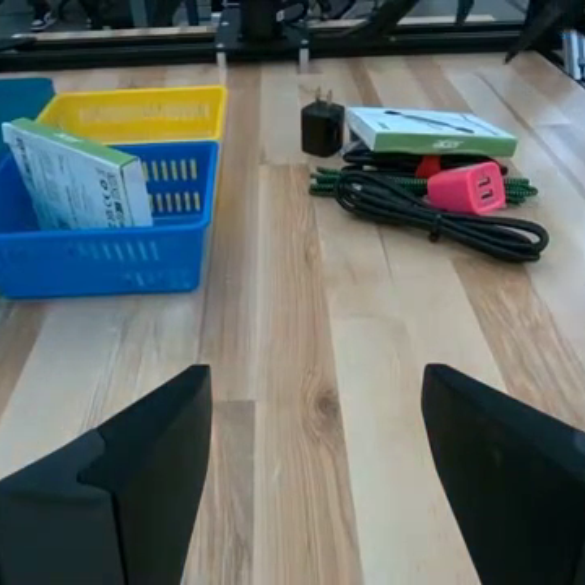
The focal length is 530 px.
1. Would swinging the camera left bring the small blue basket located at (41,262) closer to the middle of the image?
yes
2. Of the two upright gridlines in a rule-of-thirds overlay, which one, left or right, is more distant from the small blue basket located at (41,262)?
right
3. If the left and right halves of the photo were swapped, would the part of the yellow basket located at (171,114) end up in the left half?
no
